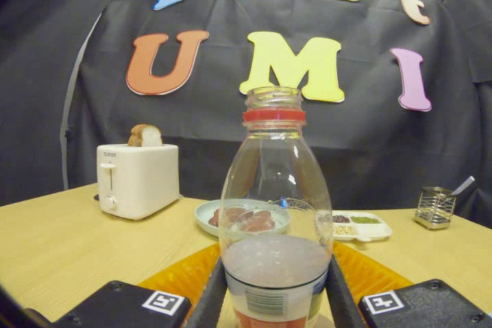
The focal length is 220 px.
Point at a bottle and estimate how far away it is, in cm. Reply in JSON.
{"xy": [276, 209], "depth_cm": 9.7}
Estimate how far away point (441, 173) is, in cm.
71.0
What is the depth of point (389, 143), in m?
0.694
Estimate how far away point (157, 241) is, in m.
0.295
